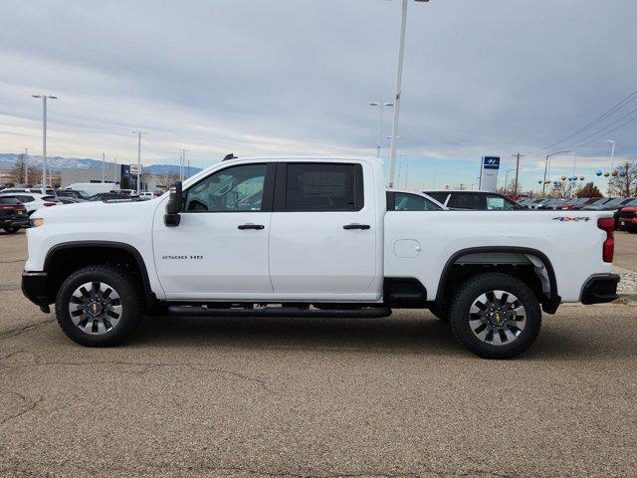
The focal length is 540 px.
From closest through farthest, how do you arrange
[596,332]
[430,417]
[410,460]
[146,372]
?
[410,460]
[430,417]
[146,372]
[596,332]

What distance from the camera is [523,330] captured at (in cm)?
516

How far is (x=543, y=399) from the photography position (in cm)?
425

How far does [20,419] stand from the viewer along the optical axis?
12.2ft

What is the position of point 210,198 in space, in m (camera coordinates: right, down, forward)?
(-1.10, -0.41, 5.46)

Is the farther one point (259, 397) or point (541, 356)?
point (541, 356)

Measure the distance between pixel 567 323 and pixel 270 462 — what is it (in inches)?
202

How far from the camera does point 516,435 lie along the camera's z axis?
361cm

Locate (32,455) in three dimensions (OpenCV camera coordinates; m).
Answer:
(-1.73, 1.31, 3.24)

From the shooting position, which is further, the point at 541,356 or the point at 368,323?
the point at 368,323

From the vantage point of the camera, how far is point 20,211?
20375 mm

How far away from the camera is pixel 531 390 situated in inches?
175

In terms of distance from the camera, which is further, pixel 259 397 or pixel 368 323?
pixel 368 323

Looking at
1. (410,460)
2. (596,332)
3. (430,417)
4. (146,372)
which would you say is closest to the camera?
(410,460)

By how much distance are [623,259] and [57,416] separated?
46.9 feet

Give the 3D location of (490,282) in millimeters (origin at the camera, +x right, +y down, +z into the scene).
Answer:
(1668, 421, 5199)

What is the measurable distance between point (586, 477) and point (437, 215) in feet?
8.85

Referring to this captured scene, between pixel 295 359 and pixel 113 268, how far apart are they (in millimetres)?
2106

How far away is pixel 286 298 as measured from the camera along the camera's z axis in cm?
538

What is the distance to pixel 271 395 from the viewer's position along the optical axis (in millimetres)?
4254

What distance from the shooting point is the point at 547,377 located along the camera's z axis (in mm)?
4773

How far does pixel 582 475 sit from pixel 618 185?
264 feet

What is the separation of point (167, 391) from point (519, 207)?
1017 centimetres
